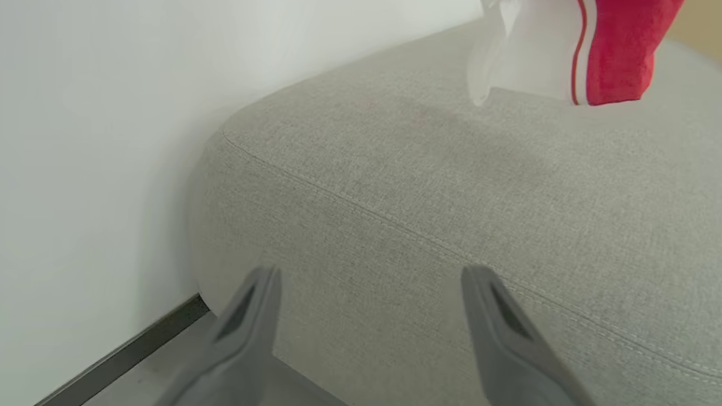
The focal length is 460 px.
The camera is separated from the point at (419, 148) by 0.398 m.
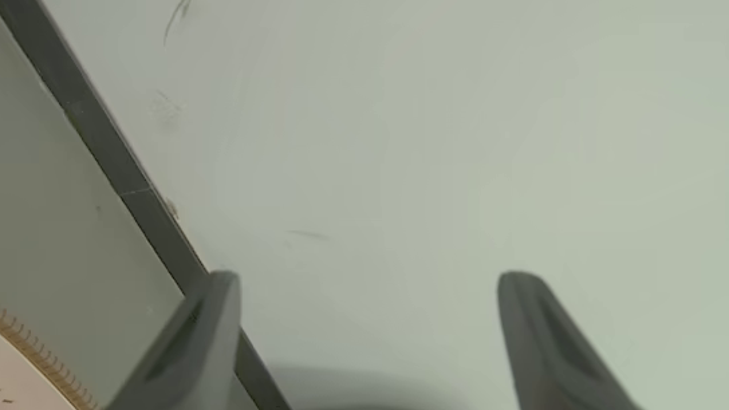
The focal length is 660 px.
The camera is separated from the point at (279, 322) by 0.794 m.
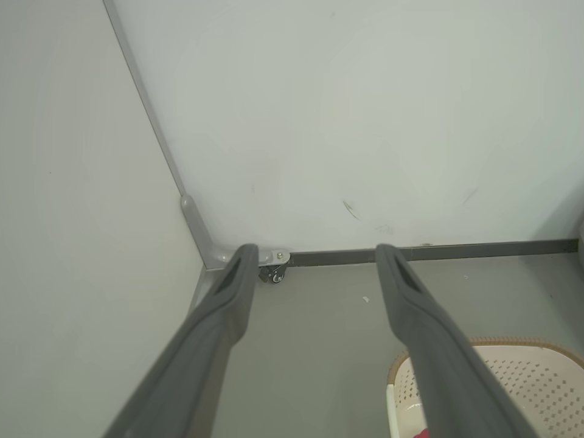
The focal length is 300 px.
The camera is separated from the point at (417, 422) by 0.445 m.
